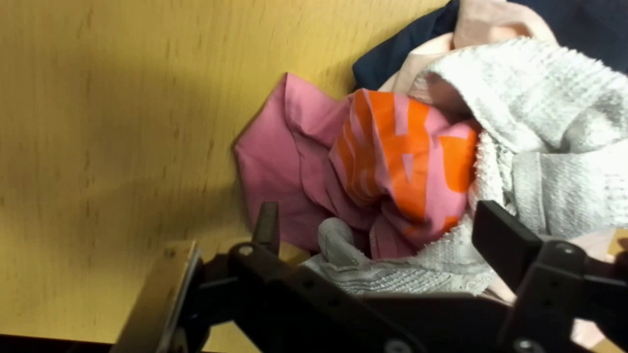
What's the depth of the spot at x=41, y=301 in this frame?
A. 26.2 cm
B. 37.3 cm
B
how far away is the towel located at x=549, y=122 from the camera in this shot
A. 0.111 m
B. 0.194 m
B
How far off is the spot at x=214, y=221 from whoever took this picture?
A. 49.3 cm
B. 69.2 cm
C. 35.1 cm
C
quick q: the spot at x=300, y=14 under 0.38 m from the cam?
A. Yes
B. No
A
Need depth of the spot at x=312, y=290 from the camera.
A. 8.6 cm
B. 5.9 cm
A
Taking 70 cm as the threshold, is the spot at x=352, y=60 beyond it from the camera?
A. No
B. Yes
A
